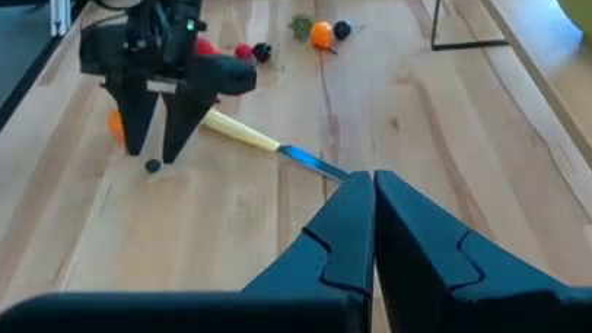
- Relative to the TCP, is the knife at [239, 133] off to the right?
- nope
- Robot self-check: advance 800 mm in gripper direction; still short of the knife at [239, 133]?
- nope
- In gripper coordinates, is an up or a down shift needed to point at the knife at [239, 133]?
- down
